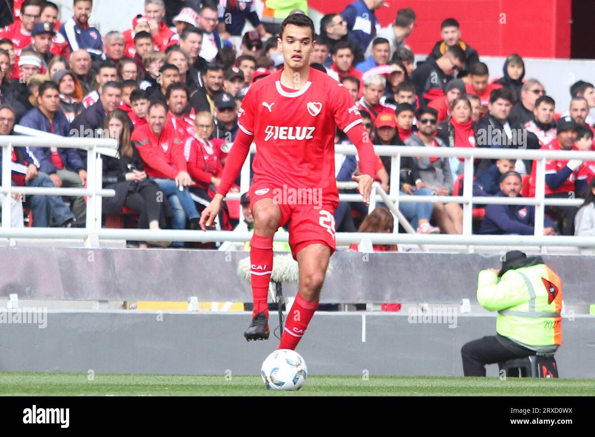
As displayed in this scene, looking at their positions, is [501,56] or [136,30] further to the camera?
[501,56]

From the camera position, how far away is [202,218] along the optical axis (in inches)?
300

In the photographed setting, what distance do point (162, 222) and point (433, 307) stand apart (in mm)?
2982

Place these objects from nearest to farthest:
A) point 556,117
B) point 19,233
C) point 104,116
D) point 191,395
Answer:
point 191,395 → point 19,233 → point 104,116 → point 556,117

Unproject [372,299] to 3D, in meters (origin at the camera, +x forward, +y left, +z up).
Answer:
(11.36, -0.75, -0.82)

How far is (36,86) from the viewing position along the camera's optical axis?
12711 millimetres

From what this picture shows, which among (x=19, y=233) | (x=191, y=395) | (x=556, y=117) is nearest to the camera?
(x=191, y=395)

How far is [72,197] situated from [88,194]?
1.35m

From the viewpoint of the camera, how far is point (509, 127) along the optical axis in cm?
1434

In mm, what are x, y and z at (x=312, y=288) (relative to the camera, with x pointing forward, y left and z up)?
(7379, -100, -457)

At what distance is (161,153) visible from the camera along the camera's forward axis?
11797mm

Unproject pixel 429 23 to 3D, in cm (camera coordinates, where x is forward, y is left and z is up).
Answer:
(1923, -224, 334)

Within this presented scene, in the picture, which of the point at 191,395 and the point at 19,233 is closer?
the point at 191,395

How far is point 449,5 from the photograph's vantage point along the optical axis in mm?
19359

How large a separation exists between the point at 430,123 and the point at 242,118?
5819mm

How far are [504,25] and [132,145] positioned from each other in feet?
30.9

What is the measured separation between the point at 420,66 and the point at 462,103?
152 centimetres

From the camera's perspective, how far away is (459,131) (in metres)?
13.9

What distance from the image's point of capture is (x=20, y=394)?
21.3ft

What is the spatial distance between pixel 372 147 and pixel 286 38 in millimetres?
918

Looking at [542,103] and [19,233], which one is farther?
[542,103]

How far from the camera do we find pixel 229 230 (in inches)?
468

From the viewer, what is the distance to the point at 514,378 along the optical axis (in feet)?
30.7
